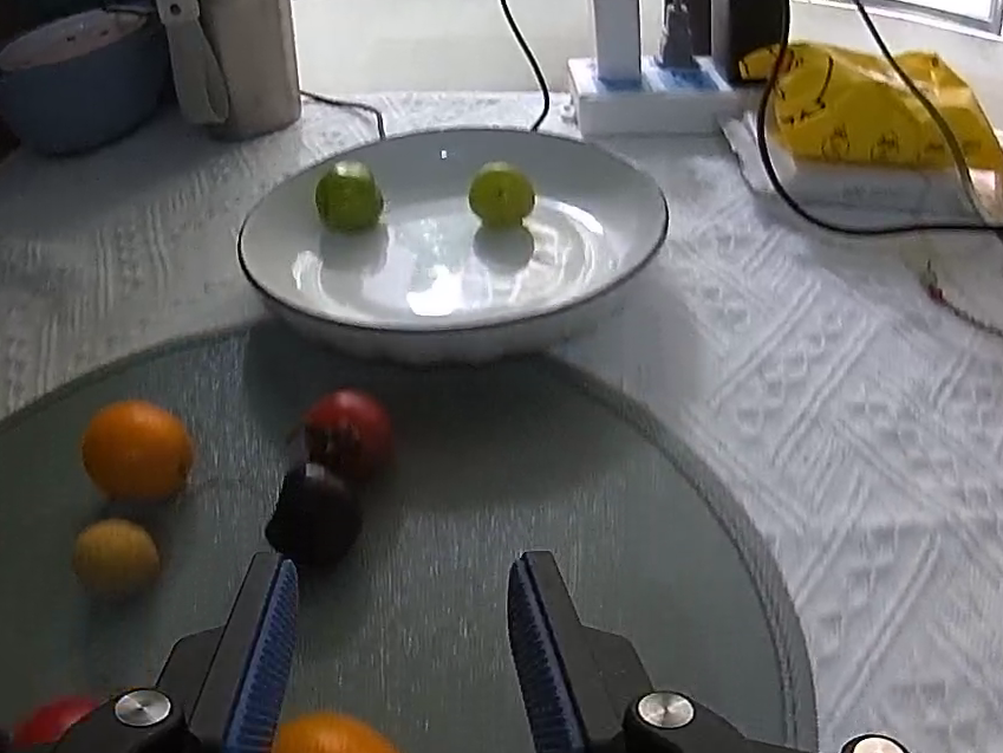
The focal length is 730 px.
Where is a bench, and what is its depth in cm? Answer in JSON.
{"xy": [825, 435], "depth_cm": 21.5}
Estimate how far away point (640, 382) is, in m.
0.248
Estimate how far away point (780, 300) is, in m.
0.269
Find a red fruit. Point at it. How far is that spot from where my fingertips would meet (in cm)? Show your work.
Where the fingertips would meet: at (406, 581), depth ≈ 12.9 cm
Red fruit: at (349, 429), depth ≈ 21.2 cm
Ahead = object depth − fingertip depth = 21.2 − 12.9 = 8.3 cm
Right of the fingertips ≈ -1.6 cm
Down from the fingertips ≈ -2.2 cm
Total distance = √(ahead² + right² + down²) = √(8.3² + (-1.6)² + (-2.2)²) = 8.7 cm
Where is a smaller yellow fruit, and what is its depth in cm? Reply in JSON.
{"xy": [112, 554], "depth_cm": 19.4}
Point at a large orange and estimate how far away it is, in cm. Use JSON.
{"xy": [136, 449], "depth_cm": 21.7}
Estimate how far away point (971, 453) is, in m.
0.195
